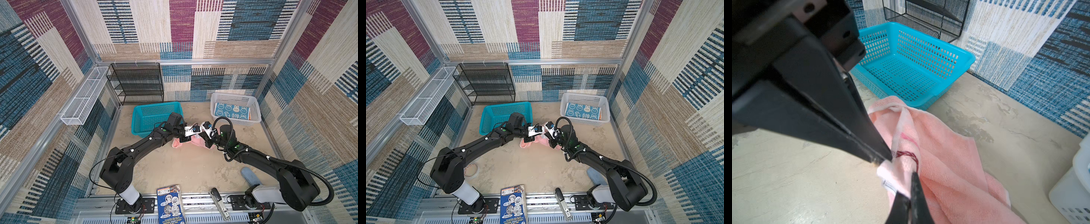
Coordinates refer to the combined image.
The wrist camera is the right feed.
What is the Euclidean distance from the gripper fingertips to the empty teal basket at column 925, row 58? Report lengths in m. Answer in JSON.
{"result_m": 0.407}
